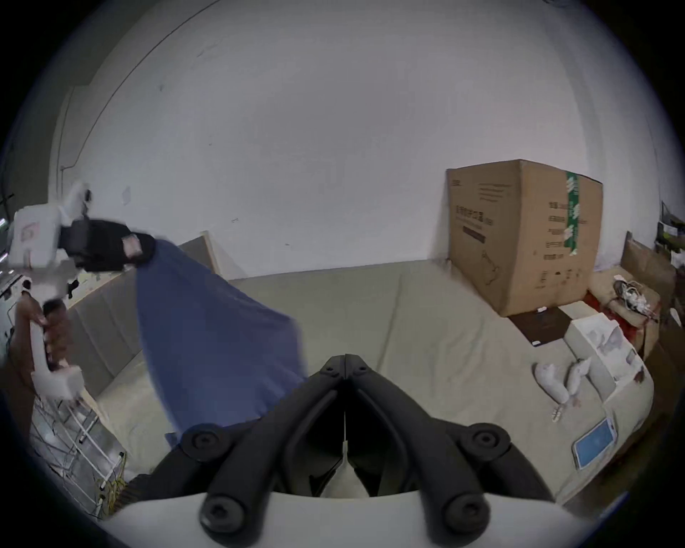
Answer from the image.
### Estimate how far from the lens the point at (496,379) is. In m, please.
It's 0.34 meters away.

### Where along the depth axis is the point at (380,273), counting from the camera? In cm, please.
It's about 101 centimeters away.

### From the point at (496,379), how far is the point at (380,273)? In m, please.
roughly 0.73 meters

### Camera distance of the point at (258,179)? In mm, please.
The point at (258,179) sits about 1021 millimeters away.

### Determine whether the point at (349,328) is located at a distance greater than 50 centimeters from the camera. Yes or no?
Yes

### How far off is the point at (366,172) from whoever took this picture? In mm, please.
Around 958 millimeters.

